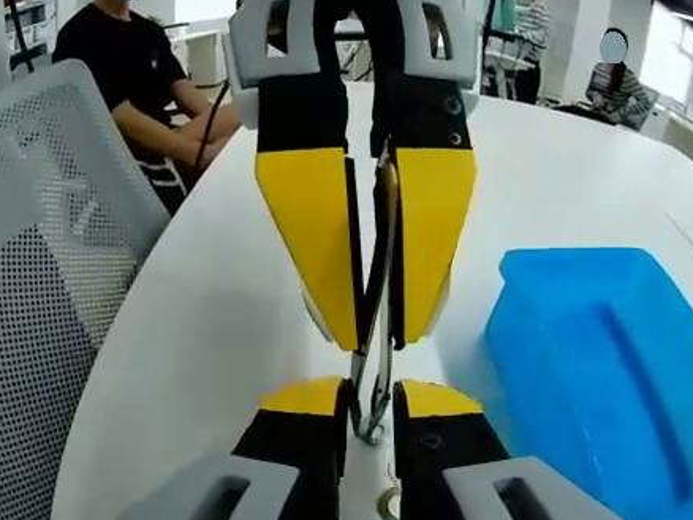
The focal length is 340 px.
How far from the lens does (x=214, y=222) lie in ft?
0.796

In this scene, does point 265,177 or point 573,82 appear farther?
point 573,82

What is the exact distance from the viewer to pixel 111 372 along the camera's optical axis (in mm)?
141

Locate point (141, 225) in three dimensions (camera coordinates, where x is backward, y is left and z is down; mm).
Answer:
(-228, 163, -24)

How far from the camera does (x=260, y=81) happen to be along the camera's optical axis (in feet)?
0.241

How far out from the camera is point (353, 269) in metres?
0.071

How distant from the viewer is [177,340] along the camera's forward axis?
0.534 ft

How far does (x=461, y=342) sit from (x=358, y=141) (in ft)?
0.895

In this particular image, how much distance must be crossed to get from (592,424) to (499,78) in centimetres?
234.5

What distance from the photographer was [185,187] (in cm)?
67.4

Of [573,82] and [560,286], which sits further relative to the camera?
[573,82]

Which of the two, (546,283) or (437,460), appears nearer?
(437,460)

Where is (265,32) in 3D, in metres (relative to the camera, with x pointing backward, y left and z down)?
(-0.075, 0.024, -0.062)

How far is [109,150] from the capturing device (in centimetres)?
19.5

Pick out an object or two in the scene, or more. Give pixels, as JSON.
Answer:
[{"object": "mesh chair", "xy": [7, 302]}]

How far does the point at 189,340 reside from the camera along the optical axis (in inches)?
6.46

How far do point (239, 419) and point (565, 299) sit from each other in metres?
0.188

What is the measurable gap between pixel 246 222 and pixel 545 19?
2.528m
